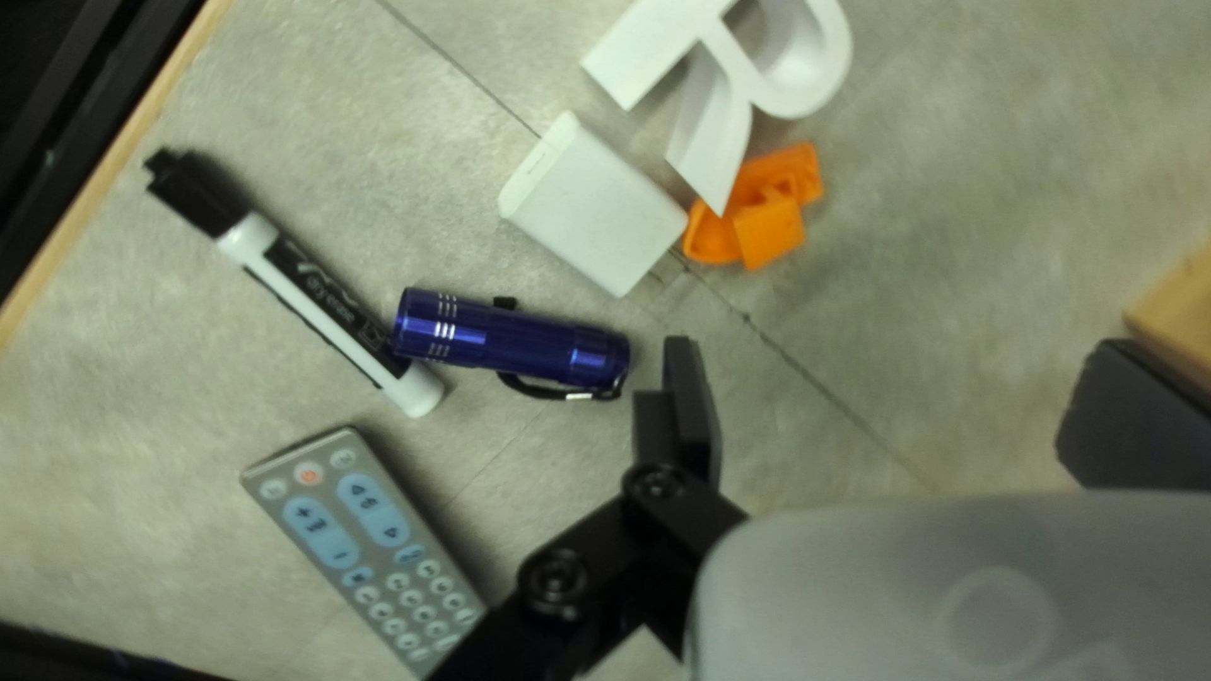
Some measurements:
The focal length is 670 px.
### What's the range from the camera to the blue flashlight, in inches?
10 inches.

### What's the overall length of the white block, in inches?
2 inches.

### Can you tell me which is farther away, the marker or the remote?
The remote.

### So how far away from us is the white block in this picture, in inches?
9 inches.

